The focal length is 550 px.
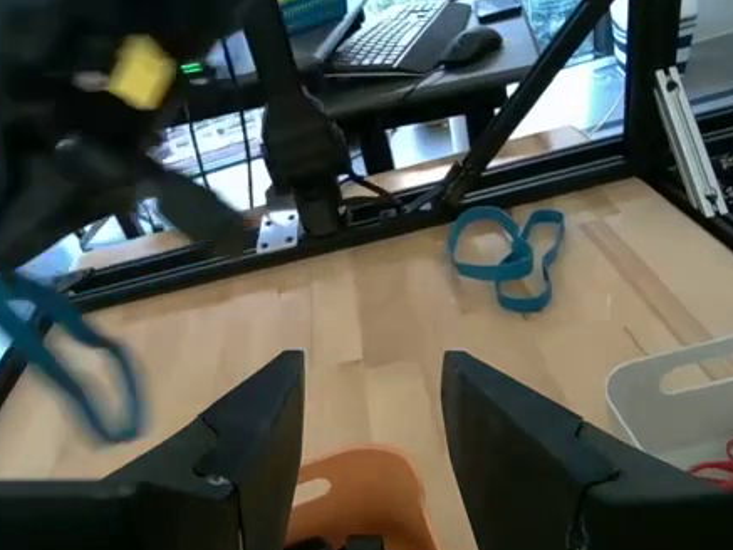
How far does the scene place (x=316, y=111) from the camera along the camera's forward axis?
546mm

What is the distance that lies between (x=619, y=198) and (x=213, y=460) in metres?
0.60

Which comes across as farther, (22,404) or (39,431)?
(22,404)

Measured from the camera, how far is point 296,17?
1081 millimetres

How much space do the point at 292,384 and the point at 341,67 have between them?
91.1 centimetres

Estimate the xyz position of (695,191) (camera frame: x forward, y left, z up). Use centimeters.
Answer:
(53.3, -30.9, 7.8)

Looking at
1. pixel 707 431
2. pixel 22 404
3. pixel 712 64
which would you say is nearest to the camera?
pixel 707 431

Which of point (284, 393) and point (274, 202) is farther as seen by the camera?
point (274, 202)

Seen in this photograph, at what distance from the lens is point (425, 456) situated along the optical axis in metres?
0.38

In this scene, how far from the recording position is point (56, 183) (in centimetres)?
22.0

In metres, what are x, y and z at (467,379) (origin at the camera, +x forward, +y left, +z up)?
(0.092, -0.017, -0.018)

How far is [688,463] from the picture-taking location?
1.085 feet

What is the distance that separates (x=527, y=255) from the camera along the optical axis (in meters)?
0.51

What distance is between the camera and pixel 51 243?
234 millimetres

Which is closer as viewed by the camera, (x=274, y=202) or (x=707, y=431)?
(x=707, y=431)

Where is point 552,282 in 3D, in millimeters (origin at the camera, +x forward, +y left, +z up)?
(499, -166, -7)

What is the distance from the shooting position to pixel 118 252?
0.74 meters

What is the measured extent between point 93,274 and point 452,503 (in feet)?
1.82

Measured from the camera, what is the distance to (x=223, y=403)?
78 millimetres

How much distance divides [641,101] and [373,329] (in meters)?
0.36

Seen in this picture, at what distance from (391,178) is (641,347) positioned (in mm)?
398

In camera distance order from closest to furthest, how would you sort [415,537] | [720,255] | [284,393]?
[284,393] < [415,537] < [720,255]

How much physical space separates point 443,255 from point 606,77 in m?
2.57
